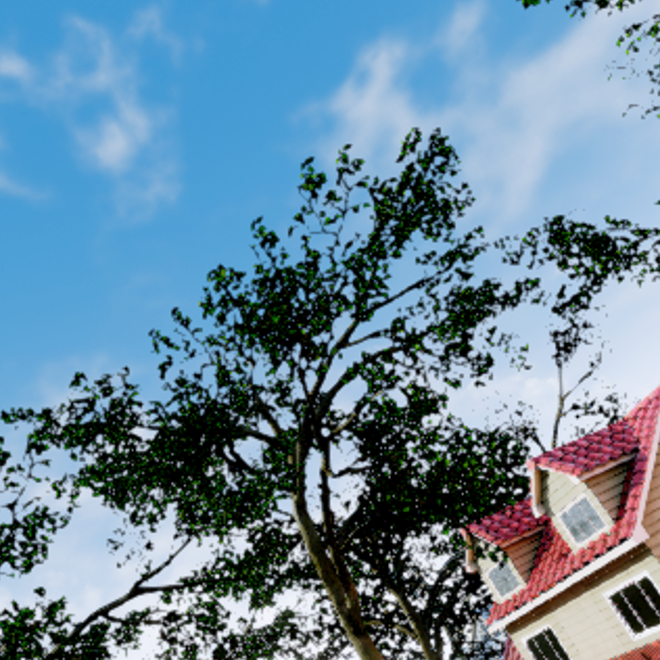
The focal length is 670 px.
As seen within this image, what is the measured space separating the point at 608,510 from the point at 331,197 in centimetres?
1260

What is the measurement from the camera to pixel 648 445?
58.5ft

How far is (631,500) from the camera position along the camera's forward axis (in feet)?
55.0

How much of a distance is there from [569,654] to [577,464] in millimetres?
6464

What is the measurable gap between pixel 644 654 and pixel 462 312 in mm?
30137

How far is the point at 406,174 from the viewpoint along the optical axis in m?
32.8

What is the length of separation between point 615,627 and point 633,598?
1.38 metres

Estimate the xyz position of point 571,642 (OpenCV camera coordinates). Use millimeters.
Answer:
(7343, 9592, 19270)

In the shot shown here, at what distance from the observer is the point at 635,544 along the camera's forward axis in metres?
15.8

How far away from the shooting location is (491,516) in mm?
22870

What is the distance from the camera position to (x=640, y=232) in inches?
1074

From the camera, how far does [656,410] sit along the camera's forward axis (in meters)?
18.8

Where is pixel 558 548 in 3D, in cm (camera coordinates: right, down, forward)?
(698, 677, 1968)

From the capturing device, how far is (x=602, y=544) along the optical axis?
1698cm

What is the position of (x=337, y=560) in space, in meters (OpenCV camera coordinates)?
(0.34, 10.63, 29.15)

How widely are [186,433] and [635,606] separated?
21.5 metres

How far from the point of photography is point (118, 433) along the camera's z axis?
28.8 metres

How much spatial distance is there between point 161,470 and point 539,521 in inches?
687
